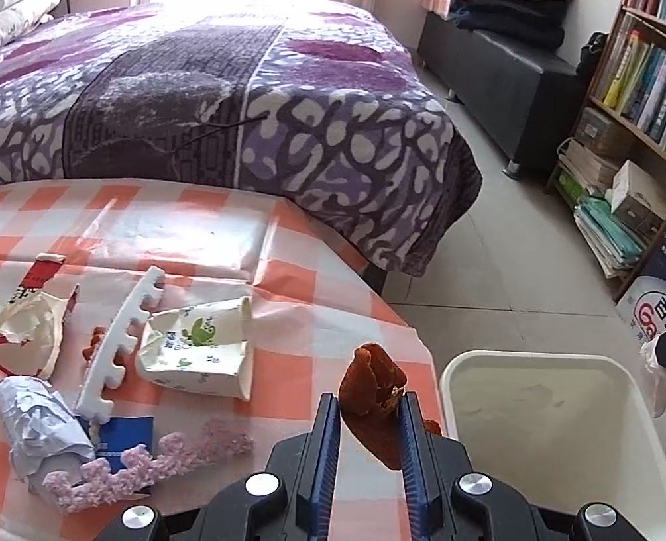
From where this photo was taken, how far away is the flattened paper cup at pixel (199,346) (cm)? 27.4 centimeters.
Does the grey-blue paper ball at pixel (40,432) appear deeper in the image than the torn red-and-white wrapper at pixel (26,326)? No.
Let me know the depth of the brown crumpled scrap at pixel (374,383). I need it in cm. 11.5 centimeters.
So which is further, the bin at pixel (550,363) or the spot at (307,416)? The bin at pixel (550,363).
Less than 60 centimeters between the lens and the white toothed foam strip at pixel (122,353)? Yes.
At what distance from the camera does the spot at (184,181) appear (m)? 0.501 meters.
